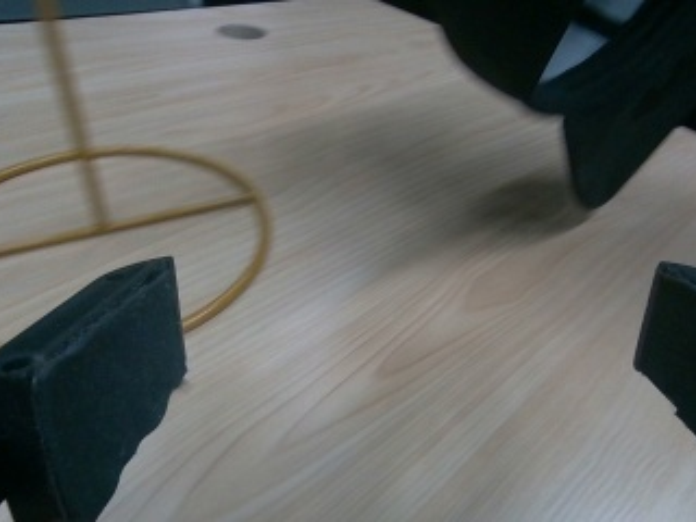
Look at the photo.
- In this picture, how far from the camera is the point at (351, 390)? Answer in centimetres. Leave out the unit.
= 18.3
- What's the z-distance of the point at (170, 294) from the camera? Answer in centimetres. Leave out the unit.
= 8.4
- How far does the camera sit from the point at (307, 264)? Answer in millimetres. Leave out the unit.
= 235
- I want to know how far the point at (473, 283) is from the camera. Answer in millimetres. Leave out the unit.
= 237
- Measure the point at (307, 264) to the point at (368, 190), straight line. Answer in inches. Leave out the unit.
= 3.2
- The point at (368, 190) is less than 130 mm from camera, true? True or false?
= false
